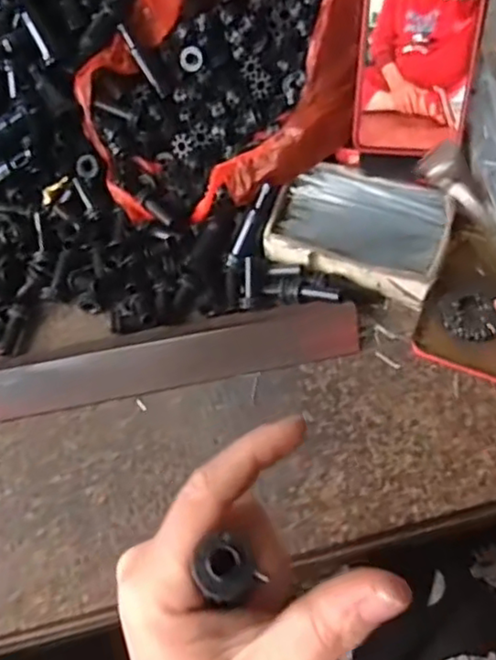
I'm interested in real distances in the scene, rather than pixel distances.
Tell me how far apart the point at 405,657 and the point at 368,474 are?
184 mm

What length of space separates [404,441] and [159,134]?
30.1 centimetres

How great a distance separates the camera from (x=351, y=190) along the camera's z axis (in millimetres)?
479

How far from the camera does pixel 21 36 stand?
1.668 ft

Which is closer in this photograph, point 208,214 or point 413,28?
point 413,28

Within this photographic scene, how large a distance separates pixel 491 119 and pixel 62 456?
0.375 meters

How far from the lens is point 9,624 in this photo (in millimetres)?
382

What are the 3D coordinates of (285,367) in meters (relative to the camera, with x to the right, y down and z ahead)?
(0.027, 0.025, 0.453)

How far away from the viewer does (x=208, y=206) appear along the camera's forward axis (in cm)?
48.9

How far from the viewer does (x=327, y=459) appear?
42.1 centimetres

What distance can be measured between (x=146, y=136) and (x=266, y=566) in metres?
0.377

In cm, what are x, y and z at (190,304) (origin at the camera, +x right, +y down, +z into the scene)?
(-4.2, -2.0, 47.3)

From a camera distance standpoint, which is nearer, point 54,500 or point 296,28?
point 54,500

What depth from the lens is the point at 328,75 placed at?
1.492 ft

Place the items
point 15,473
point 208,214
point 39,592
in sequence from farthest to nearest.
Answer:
1. point 208,214
2. point 15,473
3. point 39,592

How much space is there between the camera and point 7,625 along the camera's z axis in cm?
38.2

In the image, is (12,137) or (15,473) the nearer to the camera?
(15,473)

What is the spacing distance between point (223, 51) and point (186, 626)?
439 millimetres

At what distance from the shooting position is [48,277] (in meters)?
0.485

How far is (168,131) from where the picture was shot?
50.5cm

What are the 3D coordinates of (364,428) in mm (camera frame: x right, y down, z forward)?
(79, 65, 429)

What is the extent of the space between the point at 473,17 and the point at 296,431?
0.328 metres

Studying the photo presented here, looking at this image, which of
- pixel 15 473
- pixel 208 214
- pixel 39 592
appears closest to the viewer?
pixel 39 592
